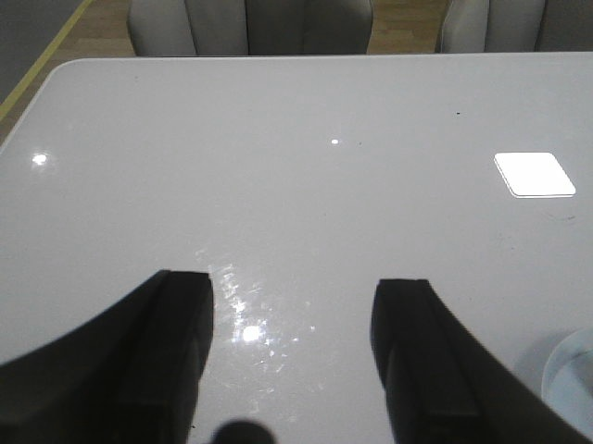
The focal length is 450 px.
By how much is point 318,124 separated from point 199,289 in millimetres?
557

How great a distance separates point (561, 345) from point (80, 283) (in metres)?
0.441

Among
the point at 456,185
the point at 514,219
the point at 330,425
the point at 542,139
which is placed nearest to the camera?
the point at 330,425

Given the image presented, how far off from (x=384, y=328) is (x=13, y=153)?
0.634 m

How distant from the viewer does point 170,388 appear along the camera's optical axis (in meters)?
0.078

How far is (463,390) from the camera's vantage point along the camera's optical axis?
75 millimetres

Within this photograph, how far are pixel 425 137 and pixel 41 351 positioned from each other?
59.9 cm

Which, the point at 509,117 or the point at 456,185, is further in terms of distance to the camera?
the point at 509,117

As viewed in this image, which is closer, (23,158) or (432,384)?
(432,384)

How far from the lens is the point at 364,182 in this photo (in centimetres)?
55.5

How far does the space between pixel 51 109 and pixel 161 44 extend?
33.0 centimetres

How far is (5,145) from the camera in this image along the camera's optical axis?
60.6 cm

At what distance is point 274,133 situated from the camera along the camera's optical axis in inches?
24.68

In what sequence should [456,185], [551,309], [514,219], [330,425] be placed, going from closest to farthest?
[330,425] < [551,309] < [514,219] < [456,185]

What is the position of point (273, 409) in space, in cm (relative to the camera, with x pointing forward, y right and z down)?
(36.4, -1.9, 16.6)

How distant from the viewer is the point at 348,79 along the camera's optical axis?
733mm

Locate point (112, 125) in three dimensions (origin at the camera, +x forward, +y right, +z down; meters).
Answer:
(0.639, -0.258, -0.107)

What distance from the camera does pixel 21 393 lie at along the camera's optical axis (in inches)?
2.46

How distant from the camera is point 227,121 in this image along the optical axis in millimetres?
648

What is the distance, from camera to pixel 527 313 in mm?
427

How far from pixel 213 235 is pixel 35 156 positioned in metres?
0.279

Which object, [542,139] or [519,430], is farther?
[542,139]

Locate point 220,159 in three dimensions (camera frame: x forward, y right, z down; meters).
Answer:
(0.586, -0.100, -0.054)
